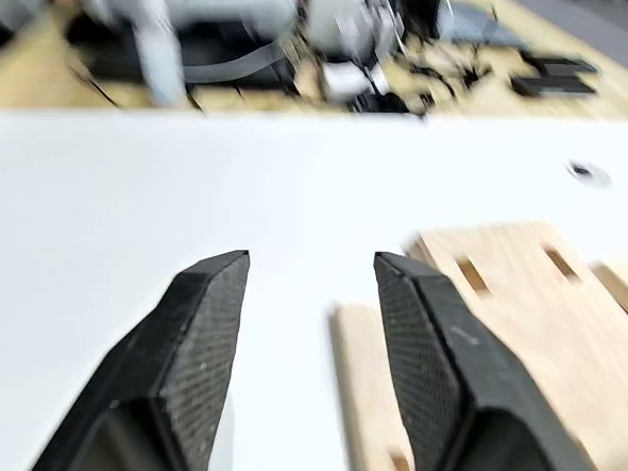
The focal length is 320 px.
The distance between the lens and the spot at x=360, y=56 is 49cm.
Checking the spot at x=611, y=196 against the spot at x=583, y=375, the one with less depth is the spot at x=583, y=375.
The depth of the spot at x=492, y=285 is 25cm.
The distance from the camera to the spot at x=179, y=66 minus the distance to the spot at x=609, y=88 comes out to -25cm.
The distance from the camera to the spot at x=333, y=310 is 24cm.
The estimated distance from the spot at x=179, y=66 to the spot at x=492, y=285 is 40cm.
